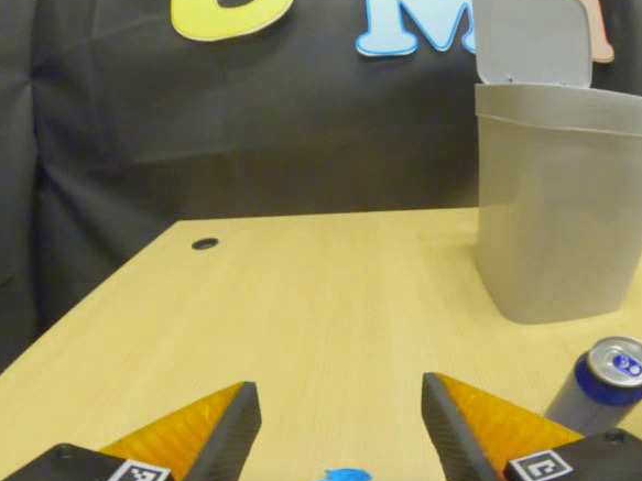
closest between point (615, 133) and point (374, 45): point (615, 133)
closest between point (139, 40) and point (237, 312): point (237, 312)
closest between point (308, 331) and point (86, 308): point (308, 331)
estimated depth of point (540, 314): 31 centimeters
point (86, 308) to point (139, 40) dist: 69 centimeters
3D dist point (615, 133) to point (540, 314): 22 centimeters
